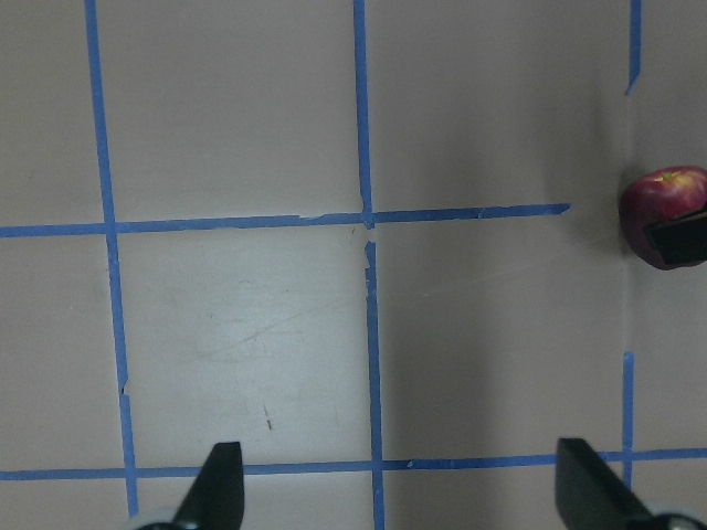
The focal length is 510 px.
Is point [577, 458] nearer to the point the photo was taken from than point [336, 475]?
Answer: yep
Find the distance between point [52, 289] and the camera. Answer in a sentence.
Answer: The photo places point [52, 289] at a depth of 480 mm.
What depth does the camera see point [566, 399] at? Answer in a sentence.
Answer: Point [566, 399] lies at roughly 486 mm from the camera.
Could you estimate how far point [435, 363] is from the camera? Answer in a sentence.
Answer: In this image, the depth of point [435, 363] is roughly 484 mm.
